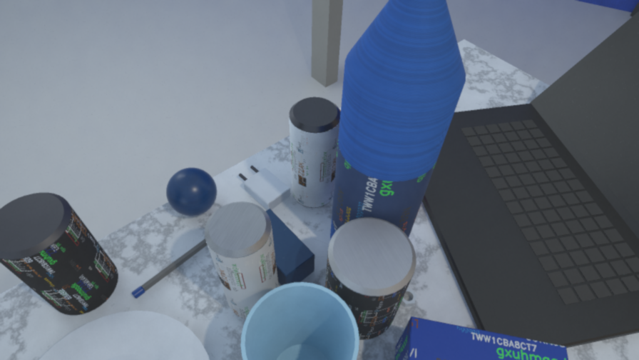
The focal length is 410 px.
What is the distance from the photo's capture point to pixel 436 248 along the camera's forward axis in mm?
471

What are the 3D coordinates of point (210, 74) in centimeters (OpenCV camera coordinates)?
(-49.3, -47.6, 186.1)

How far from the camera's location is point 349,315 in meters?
0.312

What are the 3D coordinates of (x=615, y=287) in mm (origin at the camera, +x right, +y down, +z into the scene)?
(311, 113, 432)

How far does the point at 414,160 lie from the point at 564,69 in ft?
6.677

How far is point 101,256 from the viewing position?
399 millimetres

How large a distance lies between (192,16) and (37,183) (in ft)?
3.884

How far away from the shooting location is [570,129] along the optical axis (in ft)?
1.852

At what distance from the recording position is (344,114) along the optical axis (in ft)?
1.049

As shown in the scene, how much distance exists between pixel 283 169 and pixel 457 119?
264 millimetres

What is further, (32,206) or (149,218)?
(149,218)

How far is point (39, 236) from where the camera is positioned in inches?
12.96

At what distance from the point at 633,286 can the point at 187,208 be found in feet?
1.592

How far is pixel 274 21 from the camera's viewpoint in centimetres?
216.7

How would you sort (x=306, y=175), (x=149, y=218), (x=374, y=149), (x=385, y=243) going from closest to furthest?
(x=374, y=149) < (x=385, y=243) < (x=306, y=175) < (x=149, y=218)

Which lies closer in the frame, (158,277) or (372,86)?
(372,86)

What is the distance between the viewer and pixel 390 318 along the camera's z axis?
0.380m
